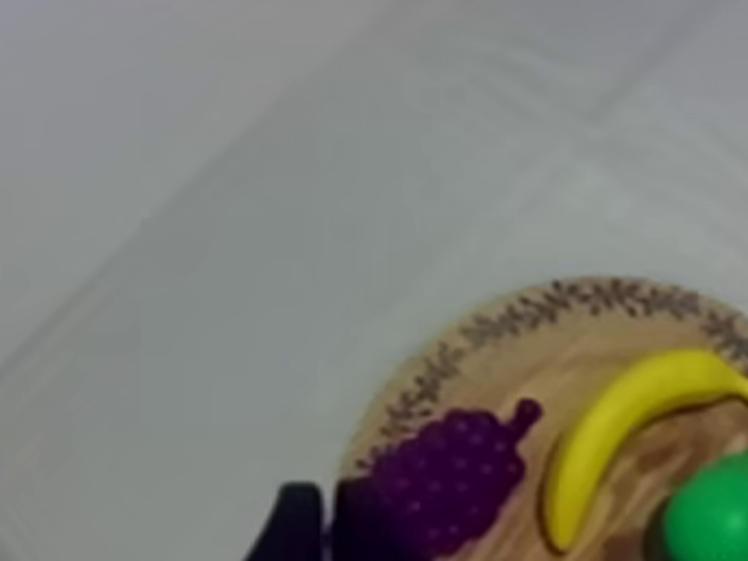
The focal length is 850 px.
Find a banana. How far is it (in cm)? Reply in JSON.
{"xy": [605, 422], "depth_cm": 45.6}
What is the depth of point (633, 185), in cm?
56.4
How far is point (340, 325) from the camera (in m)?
0.563
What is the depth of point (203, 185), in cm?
63.6
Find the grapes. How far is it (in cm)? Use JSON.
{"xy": [449, 475], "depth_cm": 45.0}
